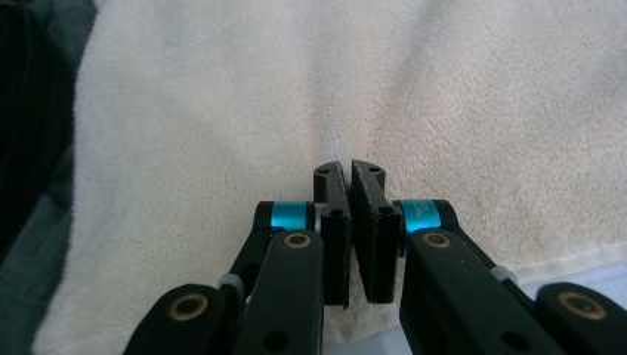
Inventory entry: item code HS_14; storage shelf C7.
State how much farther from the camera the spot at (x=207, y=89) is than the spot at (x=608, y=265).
2.6 in
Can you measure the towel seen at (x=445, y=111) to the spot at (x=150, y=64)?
6.3 in
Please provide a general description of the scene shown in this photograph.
A cream-coloured towel with a soft, fuzzy texture fills most of the view. A black gripper with bright blue accents extends from the bottom edge, with its two fingers close together above the towel. Dark green fabric is visible along the left side, and a pale surface appears at the lower right.
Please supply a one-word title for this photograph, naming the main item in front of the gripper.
Towel
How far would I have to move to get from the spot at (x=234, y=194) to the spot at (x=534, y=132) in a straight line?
5.3 in
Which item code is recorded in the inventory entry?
The recorded item code is HS_14.
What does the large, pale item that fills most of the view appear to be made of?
Soft, fuzzy fabric
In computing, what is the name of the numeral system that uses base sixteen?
Hexadecimal
